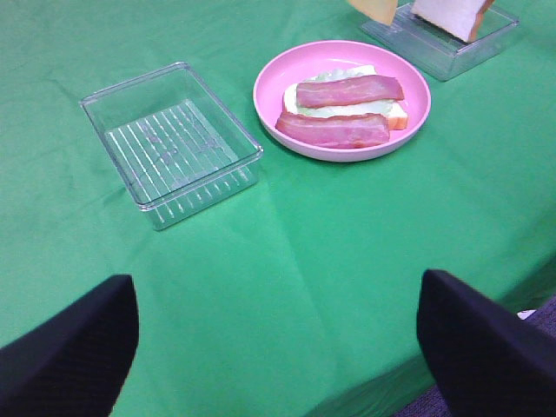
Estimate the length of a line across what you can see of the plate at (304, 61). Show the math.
Real span ≈ 20.6 cm
Edges: (254, 94), (429, 107)
Apparent span = √((429 − 254)² + (107 − 94)²) = 175 px
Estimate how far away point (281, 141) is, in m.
0.481
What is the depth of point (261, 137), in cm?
51.1
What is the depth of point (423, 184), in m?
0.460
